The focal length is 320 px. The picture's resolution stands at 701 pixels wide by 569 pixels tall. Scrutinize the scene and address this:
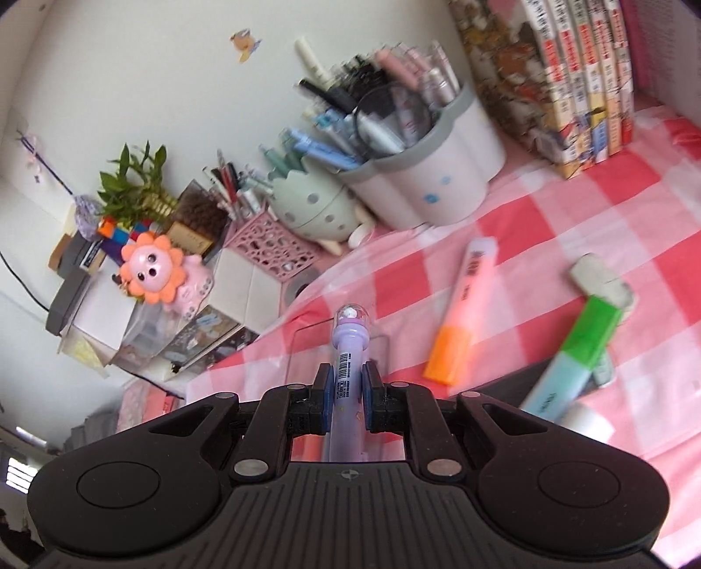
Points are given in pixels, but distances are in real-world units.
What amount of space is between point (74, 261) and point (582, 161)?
0.565 metres

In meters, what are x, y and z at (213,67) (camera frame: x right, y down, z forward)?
(-0.146, -0.245, 0.266)

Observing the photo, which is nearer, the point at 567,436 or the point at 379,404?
the point at 567,436

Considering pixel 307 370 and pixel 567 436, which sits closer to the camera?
pixel 567 436

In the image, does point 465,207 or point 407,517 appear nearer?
point 407,517

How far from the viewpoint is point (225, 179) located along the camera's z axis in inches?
12.67

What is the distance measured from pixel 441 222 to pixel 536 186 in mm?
92

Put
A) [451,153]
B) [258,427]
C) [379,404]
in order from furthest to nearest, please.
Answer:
[451,153], [379,404], [258,427]

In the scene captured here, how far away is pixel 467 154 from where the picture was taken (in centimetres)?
23.6

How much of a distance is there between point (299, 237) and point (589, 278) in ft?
0.984

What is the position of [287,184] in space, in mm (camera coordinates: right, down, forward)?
(-60, -108, 301)

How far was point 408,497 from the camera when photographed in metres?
0.050

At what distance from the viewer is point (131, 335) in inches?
12.75

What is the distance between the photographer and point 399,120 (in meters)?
0.232

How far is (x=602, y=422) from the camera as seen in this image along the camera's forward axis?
11.3 cm

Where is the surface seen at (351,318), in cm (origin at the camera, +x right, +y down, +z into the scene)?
(0.1, 1.1, 16.1)

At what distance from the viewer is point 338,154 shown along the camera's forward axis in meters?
0.258

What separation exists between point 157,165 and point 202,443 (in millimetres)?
360

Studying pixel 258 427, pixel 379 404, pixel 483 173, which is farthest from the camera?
pixel 483 173

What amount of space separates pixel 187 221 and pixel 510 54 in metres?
0.363

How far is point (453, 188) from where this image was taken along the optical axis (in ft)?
0.806

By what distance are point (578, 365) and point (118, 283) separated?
43.4cm

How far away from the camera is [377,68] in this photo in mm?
210
